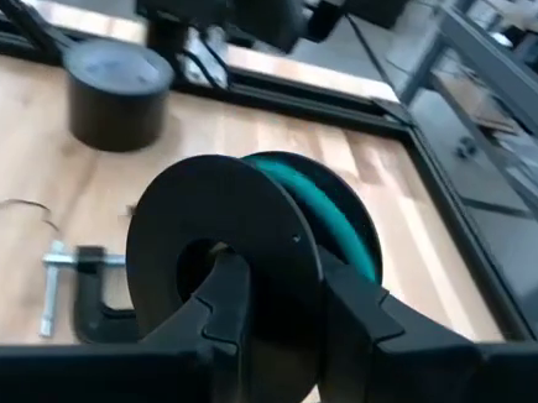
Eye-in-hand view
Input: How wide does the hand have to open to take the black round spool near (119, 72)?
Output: approx. 9.7 cm
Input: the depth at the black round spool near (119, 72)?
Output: approx. 39.8 cm
